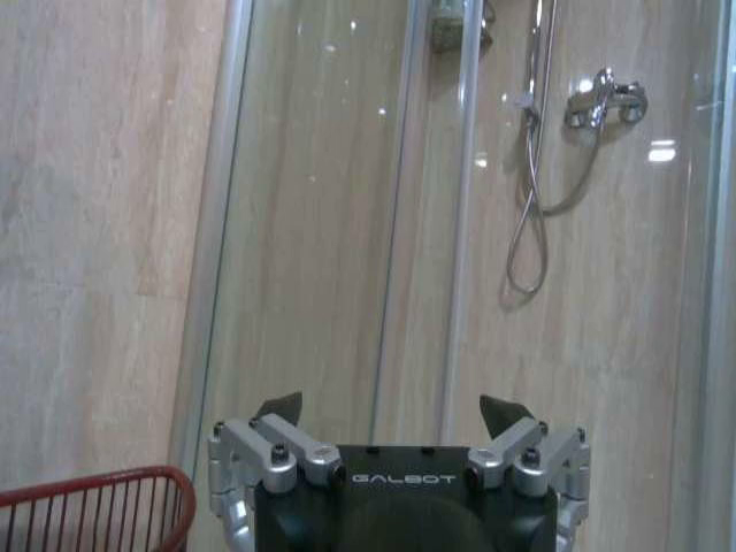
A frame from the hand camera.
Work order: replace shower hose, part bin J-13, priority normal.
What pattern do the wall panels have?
The beige walls have a streaky grain, like wood or stone.
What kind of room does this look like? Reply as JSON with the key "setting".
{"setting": "bathroom"}
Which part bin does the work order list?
Bin J-13
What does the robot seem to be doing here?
Facing a glass enclosure, gripper empty
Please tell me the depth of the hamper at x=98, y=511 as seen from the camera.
21.2 in.
